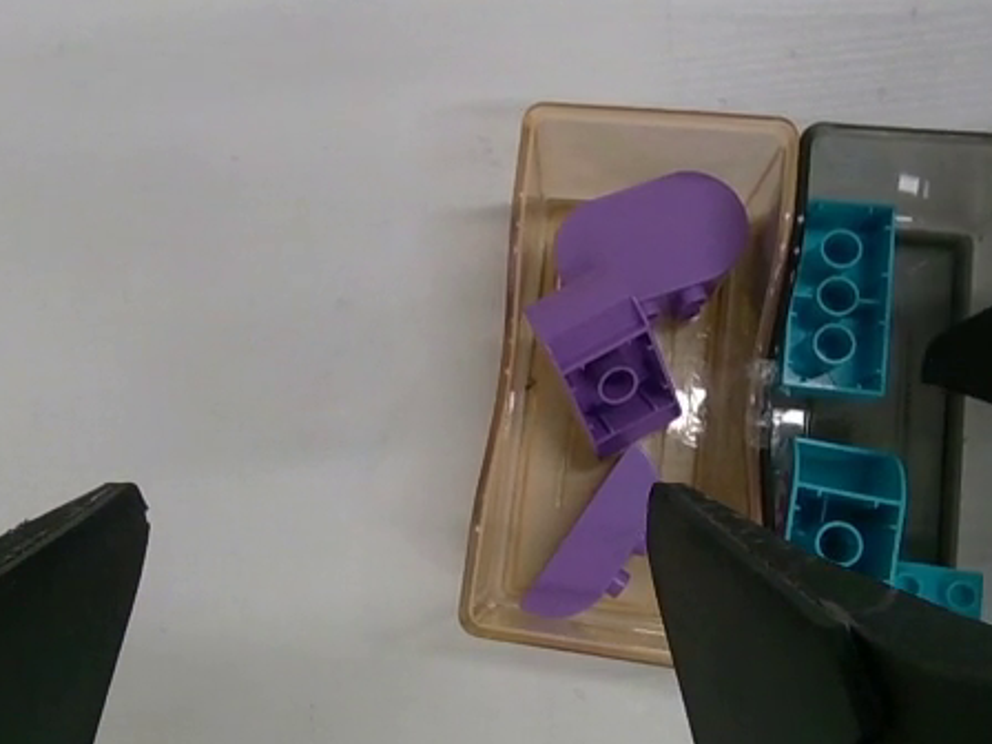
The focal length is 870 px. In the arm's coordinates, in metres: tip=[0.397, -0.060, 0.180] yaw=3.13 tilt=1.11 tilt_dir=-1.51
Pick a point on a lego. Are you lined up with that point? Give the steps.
Lego: at (842, 295)
Going straight down, the gripper lands at: (472, 547)
Offset right in the picture ~ 0.123 m
Offset up in the picture ~ 0.077 m
Picture right, in the arm's axes = (cos(yaw), sin(yaw)) = (cos(3.13), sin(3.13)) = (-1.000, 0.012)
Picture up, in the arm's axes = (-sin(yaw), cos(yaw)) = (-0.012, -1.000)
Move = offset right * picture right + offset up * picture up = 0.123 * (-1.000, 0.012) + 0.077 * (-0.012, -1.000) = (-0.124, -0.076) m
New position = tip + move = (0.397, -0.060) + (-0.124, -0.076) = (0.273, -0.136) m
Length of the move = sqrt((-0.124)**2 + (-0.076)**2) = 0.145 m
Lined up (within 0.02 m)? 0.145 >= 0.02, so no
